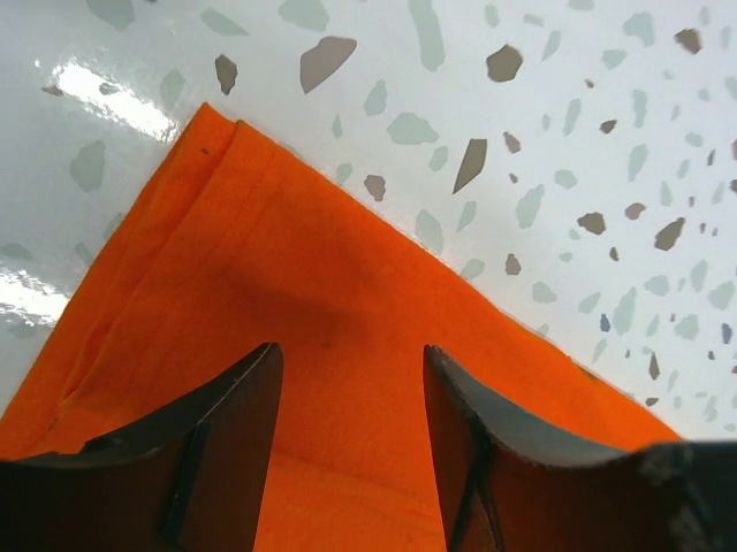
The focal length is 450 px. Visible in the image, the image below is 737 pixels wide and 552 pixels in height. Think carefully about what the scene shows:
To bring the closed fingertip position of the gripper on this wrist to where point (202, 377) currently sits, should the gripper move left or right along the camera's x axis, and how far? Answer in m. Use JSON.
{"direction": "left", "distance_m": 0.056}

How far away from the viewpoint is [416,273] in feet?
0.62

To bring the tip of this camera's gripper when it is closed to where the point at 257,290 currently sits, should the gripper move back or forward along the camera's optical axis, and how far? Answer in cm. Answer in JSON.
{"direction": "forward", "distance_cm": 1.9}

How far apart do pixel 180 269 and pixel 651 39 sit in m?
0.24

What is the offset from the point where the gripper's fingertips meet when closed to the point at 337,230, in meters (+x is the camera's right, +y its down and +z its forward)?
(-0.006, -0.043, 0.025)

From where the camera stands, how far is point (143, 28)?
143mm

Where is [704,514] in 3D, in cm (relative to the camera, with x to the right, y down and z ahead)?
(2.3, 1.6, 3.1)

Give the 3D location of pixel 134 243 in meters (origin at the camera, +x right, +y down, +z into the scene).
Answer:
(-0.080, -0.012, 0.148)

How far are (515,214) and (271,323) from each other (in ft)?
0.40

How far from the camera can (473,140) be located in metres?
0.19

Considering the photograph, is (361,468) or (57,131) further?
(361,468)

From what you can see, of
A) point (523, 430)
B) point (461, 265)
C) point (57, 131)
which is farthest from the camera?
point (461, 265)

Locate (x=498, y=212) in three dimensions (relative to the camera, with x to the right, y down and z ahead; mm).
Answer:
(56, -31, 204)

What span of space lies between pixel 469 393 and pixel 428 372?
33 millimetres

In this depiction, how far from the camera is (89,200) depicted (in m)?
0.15

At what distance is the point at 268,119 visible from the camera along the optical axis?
162 mm

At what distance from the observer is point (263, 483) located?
0.12 meters

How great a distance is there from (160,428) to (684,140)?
279 millimetres

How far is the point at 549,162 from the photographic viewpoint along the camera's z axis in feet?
0.69

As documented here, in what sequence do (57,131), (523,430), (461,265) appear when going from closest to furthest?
(523,430)
(57,131)
(461,265)

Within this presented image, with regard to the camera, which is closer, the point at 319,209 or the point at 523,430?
the point at 523,430

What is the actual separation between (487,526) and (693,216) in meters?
0.26

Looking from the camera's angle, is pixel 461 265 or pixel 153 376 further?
pixel 461 265

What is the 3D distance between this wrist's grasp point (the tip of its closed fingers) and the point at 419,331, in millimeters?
55

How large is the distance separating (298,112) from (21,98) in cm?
8.5

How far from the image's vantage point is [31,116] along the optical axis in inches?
5.38

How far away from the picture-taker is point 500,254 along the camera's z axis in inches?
8.22
